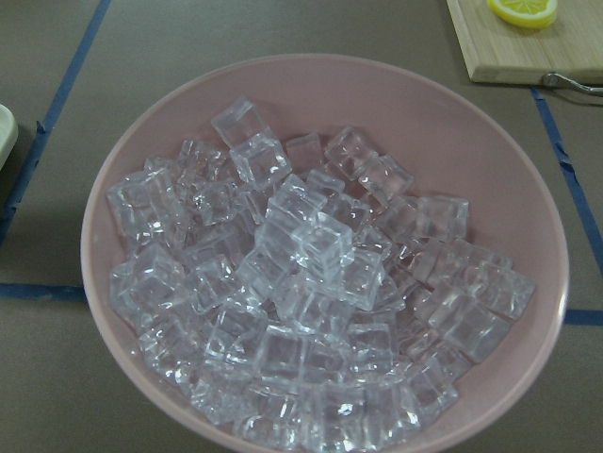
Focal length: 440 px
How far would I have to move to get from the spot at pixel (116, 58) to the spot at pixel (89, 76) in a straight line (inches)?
Straight line: 1.2in.
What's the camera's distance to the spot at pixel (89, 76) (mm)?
365mm or so.
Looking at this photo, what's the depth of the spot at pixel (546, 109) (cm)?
Its depth is about 37.3cm.
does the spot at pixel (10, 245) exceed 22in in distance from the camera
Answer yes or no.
No
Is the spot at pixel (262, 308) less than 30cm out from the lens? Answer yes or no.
Yes
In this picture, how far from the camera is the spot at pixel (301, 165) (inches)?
I'd estimate 10.1in.
